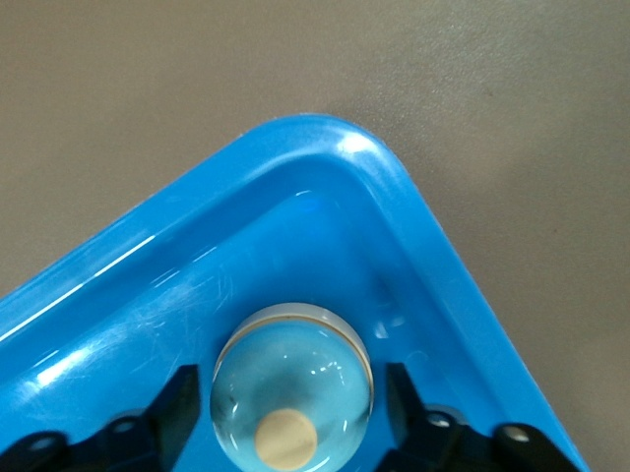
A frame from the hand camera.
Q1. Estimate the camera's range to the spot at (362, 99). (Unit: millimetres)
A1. approximately 151 millimetres

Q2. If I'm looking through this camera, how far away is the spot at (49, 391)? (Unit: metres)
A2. approximately 0.162 metres

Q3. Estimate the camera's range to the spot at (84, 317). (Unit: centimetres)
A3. approximately 14.7 centimetres

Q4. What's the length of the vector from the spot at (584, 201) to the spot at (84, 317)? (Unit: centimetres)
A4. approximately 20.4 centimetres

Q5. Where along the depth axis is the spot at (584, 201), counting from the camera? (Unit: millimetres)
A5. approximately 153 millimetres

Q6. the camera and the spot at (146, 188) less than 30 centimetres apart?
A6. yes

